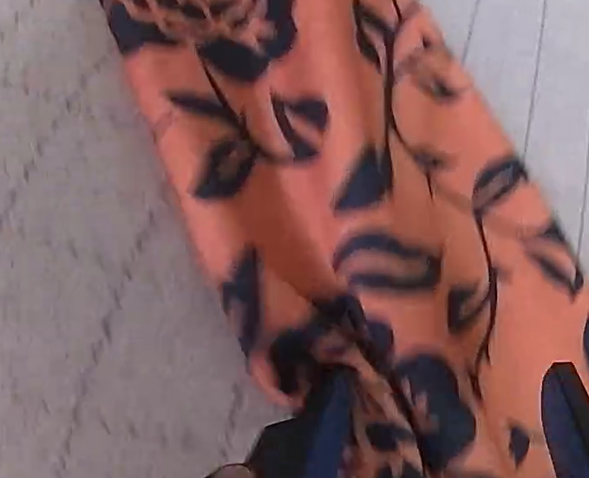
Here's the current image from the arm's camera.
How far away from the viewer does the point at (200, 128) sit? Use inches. 5.7 in or so.
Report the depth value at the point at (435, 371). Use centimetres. 13.8 cm, roughly.
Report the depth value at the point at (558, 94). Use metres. I'd estimate 0.210 m.
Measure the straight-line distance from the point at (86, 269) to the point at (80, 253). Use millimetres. The distance is about 4 mm.
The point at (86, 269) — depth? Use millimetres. It's about 124 mm away.
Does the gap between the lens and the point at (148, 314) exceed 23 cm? no
